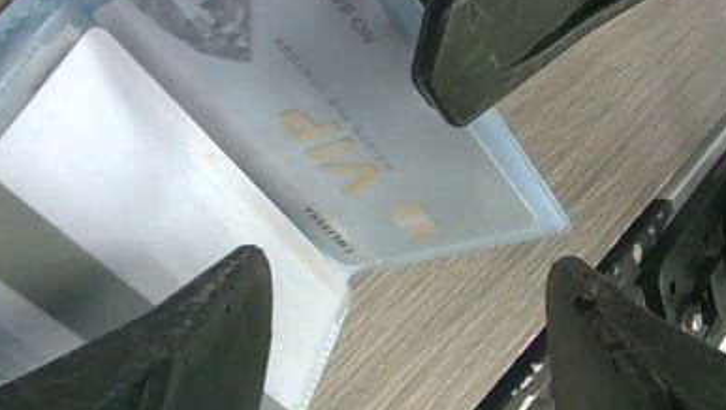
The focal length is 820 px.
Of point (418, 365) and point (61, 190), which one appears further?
point (418, 365)

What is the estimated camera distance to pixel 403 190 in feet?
0.548

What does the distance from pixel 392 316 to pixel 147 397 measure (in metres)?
0.150

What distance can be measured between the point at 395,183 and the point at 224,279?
1.98 inches

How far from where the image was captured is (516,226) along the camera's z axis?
6.44 inches

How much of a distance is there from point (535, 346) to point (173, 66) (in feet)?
0.584

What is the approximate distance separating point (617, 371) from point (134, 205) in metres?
0.096

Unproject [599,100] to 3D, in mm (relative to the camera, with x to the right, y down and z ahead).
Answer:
(94, -41, 314)

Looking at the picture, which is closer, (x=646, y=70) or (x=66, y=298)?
(x=66, y=298)

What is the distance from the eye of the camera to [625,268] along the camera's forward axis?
0.330 m

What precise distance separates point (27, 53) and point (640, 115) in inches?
10.39

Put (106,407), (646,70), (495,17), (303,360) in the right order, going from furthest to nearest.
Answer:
(646,70) > (303,360) > (495,17) > (106,407)

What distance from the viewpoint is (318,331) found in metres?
0.188

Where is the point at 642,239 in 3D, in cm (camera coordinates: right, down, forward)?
(12.0, 1.5, 34.0)

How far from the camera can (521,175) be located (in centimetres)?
15.2

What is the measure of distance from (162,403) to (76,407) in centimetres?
1.1

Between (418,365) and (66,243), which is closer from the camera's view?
(66,243)

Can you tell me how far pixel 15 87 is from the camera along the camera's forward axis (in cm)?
13.9

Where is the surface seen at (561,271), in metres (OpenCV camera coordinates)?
(0.033, 0.011, 0.132)

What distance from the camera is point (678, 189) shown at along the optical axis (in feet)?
1.210

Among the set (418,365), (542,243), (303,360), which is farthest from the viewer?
(542,243)

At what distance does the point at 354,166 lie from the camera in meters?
0.167

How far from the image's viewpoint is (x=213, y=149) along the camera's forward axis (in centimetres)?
17.2
